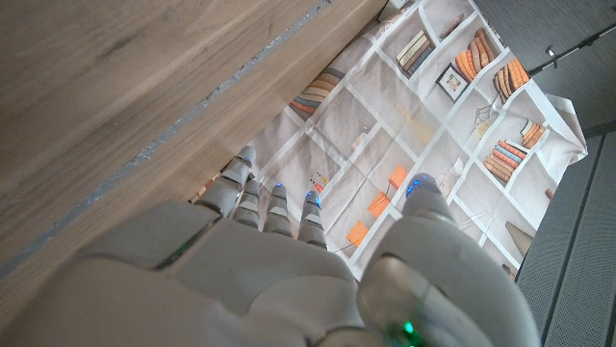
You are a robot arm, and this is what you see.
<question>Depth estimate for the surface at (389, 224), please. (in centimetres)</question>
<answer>57.6 centimetres</answer>
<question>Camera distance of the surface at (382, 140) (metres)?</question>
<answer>0.605 metres</answer>
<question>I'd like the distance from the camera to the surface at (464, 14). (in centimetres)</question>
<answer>70.8 centimetres</answer>
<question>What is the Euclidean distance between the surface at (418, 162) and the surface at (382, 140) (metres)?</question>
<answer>0.123 metres</answer>
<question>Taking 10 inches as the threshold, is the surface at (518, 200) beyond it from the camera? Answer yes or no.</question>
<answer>Yes</answer>
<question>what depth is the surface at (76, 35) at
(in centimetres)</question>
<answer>12.6 centimetres</answer>
